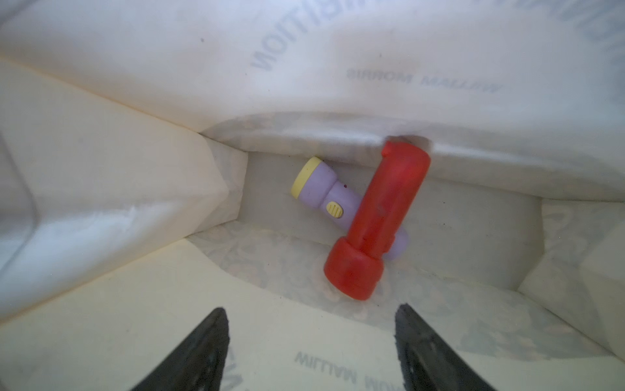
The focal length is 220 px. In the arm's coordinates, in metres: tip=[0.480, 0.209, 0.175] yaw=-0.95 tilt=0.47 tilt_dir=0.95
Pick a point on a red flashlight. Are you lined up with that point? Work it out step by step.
Red flashlight: at (354, 266)
Going straight down, the gripper lands at: (330, 256)
Error right in the picture ~ 0.021 m
Error up in the picture ~ -0.004 m
Picture right, in the arm's axes = (cos(yaw), sin(yaw)) = (cos(-0.95), sin(-0.95)) = (0.582, -0.813)
Picture up, in the arm's axes = (-sin(yaw), cos(yaw)) = (0.813, 0.582)
Move = error right * picture right + error up * picture up = 0.021 * (0.582, -0.813) + (-0.004) * (0.813, 0.582) = (0.009, -0.019) m
New position = tip + move = (0.480, 0.209) + (0.009, -0.019) = (0.489, 0.190) m
Distance to move = sqrt(0.009**2 + (-0.019)**2) = 0.021 m
Lined up (within 0.02 m)? 0.021 >= 0.02, so no
